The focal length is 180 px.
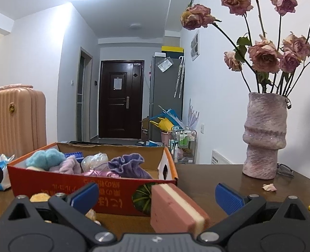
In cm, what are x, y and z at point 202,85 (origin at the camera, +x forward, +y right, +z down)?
(187.4, 50.6, -44.1)

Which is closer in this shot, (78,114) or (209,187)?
(209,187)

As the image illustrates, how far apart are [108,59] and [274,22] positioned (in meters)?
4.45

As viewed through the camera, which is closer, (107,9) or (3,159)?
(3,159)

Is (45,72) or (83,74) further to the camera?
(83,74)

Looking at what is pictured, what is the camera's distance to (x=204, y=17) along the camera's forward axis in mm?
313

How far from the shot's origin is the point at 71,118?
306.7 centimetres

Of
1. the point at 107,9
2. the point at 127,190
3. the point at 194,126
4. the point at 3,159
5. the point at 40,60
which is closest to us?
the point at 127,190

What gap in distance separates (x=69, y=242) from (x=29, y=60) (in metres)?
3.27

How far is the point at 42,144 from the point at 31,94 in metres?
0.17

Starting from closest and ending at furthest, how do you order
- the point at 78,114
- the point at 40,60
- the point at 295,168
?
the point at 295,168 → the point at 40,60 → the point at 78,114

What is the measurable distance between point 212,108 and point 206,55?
60.5 centimetres

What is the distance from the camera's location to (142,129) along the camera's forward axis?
4.49 m

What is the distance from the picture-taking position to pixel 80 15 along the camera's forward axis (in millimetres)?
2789

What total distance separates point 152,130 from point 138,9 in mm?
2254

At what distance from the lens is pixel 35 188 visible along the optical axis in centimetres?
25.6

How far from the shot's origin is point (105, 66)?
450.4cm

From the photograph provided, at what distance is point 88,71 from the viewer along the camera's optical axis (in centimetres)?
379.7

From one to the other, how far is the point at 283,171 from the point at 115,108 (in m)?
4.47

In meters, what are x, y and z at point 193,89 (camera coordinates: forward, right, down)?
(2.243, 0.495, -0.471)

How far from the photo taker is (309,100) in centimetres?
43.9

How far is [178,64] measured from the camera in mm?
2899

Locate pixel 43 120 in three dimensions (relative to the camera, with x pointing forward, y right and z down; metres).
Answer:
(0.512, -0.367, -0.025)
